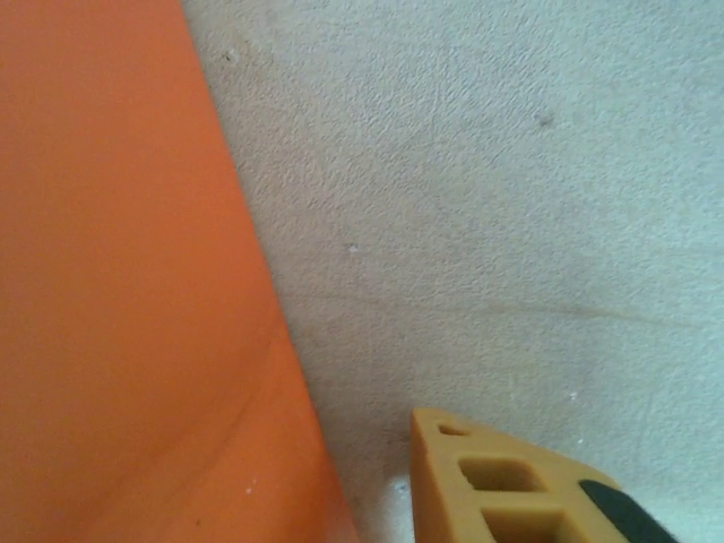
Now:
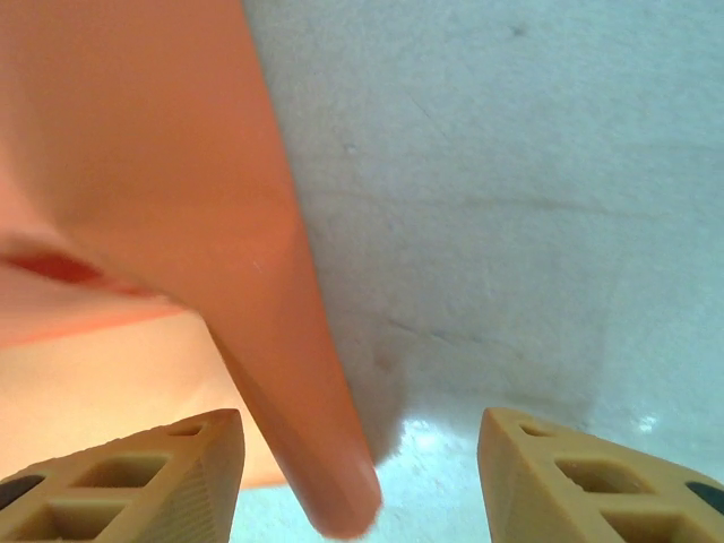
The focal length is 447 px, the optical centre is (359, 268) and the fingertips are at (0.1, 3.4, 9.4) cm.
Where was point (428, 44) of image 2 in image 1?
[442, 132]
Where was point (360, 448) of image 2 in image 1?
out of view
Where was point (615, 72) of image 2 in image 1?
[654, 170]
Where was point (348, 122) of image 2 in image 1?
[349, 218]
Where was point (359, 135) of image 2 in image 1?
[362, 233]
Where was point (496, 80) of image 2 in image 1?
[520, 175]
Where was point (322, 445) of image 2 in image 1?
out of view
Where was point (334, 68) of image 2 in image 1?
[330, 155]
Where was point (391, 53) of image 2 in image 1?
[399, 141]
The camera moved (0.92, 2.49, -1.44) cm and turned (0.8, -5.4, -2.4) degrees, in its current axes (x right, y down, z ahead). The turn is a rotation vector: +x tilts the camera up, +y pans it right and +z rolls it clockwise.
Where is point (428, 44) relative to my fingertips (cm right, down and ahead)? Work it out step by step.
Match in image 1: (442, 132)
Lens distortion: small
With the camera's turn undone = (442, 132) rotated by (-0.8, 5.4, 2.4) degrees = (492, 140)
Parallax in y = 140 - 44 = 96 px
Pixels from centre = 140 - 268 = -128 px
Depth = (focal length · move down - pixels from centre · move ahead) / parallax = (447 · 2.49 - (-128) · (-1.44)) / 96 = (1113.03 - 184.32) / 96 = 928.71 / 96 = 9.7 cm
Right of the camera = (x - centre x) · depth / focal length = (428 - 359) · 9.7 / 447 = 1.5 cm
Down from the camera = (y - centre y) · depth / focal length = (44 - 268) · 9.7 / 447 = -4.9 cm
Offset = (right, down, depth) - fingertips = (1.5, -4.9, 9.7) - (0.1, 3.4, 9.4) = (1.4, -8.3, 0.3) cm
Would the fingertips close on that exact spot? no
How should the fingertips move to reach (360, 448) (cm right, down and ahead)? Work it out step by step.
Match in image 1: out of view, so can't triangulate
Depth ≈ 10.6 cm
Right of the camera = (x - centre x) · depth / focal length = (360 - 359) · 10.6 / 447 = 0.0 cm
Down from the camera = (y - centre y) · depth / focal length = (448 - 268) · 10.6 / 447 = 4.3 cm
Offset = (right, down, depth) - fingertips = (0.0, 4.3, 10.6) - (0.1, 3.4, 9.4) = (-0.1, 0.9, 1.2) cm
Would the fingertips close on that exact spot? maybe
